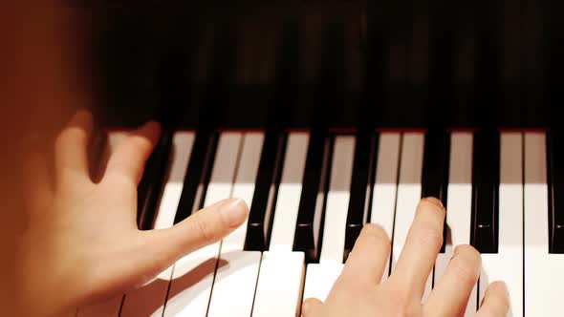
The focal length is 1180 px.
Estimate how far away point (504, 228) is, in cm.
76.3
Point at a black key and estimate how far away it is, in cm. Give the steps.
Location: (313, 197)
Edges: (306, 261), (320, 131)
Span in pixels = √((320 − 306)² + (261 − 131)²) = 131 px
True span ≈ 8.8 cm
Depth = focal length × true span / span in pixels = 1180 × 8.8 / 131 = 79.3 cm
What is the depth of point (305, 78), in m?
0.819
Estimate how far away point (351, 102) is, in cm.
82.7
